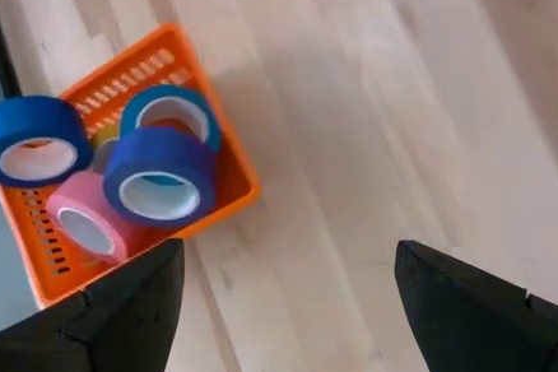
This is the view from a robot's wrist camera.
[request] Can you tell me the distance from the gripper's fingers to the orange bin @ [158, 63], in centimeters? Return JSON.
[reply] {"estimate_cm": 18.6}
